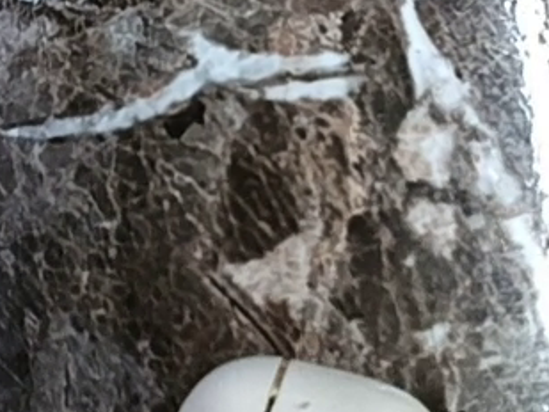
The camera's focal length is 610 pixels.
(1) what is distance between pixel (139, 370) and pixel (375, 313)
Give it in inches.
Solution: It comes to 1.7 in.
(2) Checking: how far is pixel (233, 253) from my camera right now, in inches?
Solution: Roughly 4.3 in.
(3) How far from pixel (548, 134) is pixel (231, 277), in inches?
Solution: Approximately 2.5 in.
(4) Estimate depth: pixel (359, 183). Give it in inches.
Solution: I'd estimate 4.2 in.
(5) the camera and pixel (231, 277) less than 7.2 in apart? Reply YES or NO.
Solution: YES
